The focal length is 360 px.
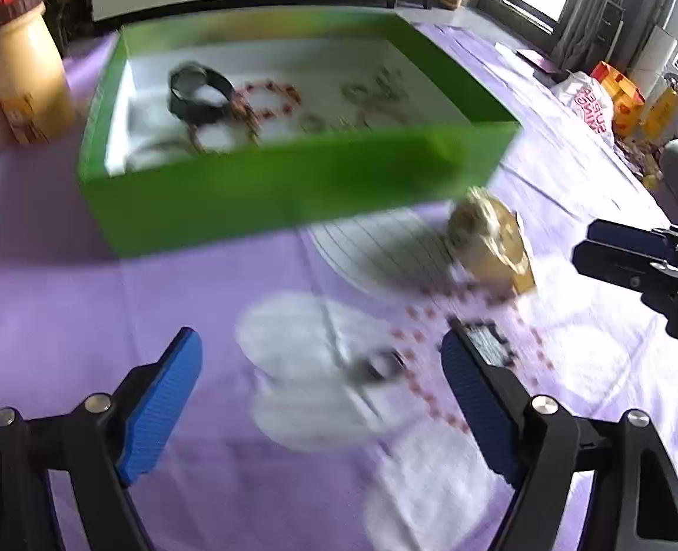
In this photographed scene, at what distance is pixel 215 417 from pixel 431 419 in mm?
111

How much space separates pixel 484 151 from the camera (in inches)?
8.83

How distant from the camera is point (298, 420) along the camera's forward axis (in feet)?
0.56

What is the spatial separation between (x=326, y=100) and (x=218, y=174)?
0.19m

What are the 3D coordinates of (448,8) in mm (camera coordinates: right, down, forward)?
(806, -1826, 1933)

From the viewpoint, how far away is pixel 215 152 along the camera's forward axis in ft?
0.49

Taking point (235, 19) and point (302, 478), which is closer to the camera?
point (302, 478)

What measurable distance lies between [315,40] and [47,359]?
35.2 centimetres

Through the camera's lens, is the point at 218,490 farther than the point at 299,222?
No

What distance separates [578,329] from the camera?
0.737 feet

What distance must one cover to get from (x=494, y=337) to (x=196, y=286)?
18.2cm

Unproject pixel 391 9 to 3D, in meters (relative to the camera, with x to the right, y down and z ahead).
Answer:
(0.341, -1.569, 1.714)

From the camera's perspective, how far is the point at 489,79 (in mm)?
413

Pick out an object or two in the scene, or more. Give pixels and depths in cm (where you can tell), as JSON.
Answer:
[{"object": "green box", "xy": [297, 209], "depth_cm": 21.0}, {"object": "black watch", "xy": [197, 94]}, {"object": "purple cloth", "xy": [227, 499], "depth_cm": 14.2}]

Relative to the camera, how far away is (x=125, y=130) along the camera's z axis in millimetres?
232

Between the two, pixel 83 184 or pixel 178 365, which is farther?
pixel 83 184

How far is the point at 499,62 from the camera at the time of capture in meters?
0.46

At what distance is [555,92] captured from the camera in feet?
2.94
